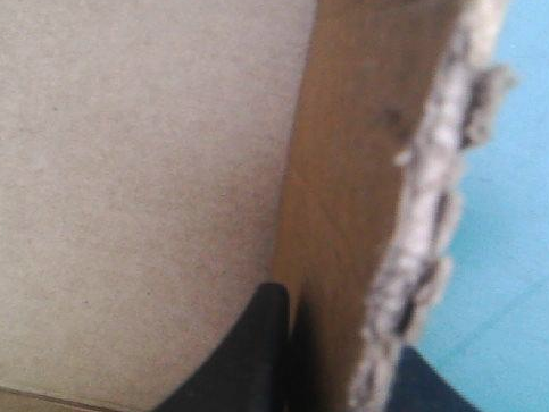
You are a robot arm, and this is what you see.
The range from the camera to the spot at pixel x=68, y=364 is 0.19 m.
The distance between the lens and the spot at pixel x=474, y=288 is 0.17 m.
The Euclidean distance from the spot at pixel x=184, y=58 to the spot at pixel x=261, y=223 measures 0.05 m.
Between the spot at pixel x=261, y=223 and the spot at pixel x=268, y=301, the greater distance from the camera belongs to the spot at pixel x=261, y=223.
